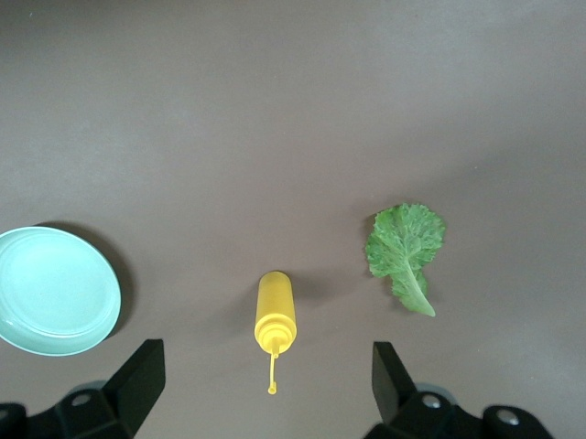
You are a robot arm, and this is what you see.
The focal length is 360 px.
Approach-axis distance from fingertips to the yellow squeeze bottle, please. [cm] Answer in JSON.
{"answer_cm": 21.6}
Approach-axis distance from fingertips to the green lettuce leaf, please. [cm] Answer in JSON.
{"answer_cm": 33.9}
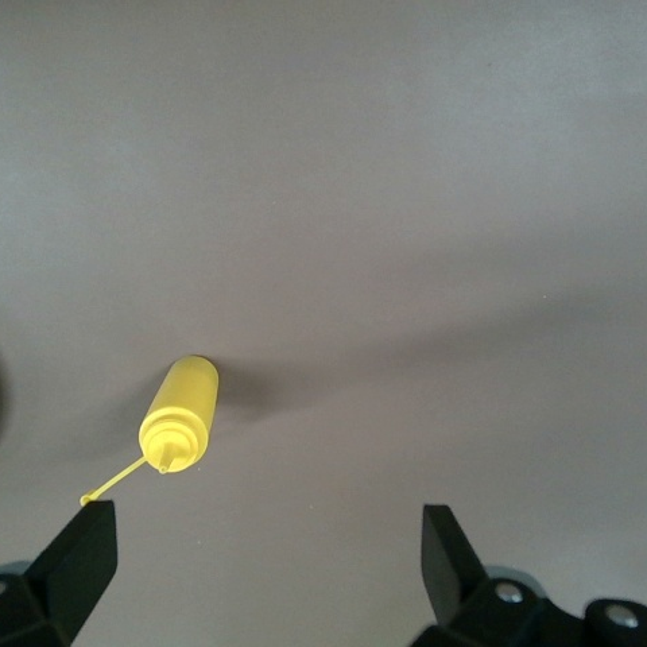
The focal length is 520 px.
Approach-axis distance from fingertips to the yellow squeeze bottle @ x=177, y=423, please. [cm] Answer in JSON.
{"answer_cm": 18.9}
